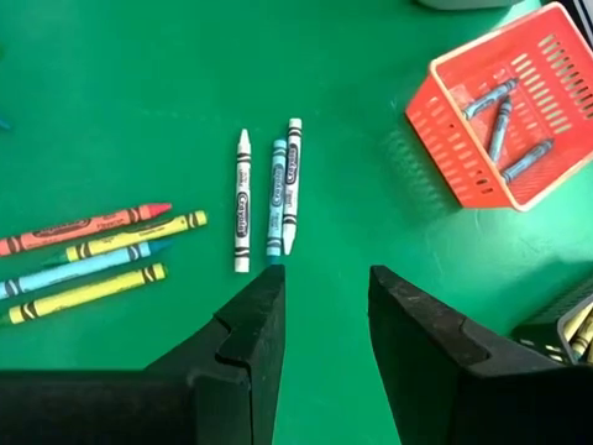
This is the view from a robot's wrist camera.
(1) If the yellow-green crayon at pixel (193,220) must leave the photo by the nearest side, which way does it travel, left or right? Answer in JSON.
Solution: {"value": "left"}
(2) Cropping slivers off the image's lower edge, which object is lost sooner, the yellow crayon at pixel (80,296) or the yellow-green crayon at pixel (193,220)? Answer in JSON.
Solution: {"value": "the yellow crayon"}
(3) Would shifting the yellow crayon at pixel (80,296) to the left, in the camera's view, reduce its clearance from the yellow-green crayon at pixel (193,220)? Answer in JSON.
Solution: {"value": "no"}
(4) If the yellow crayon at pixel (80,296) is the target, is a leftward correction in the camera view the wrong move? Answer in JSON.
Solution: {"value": "no"}
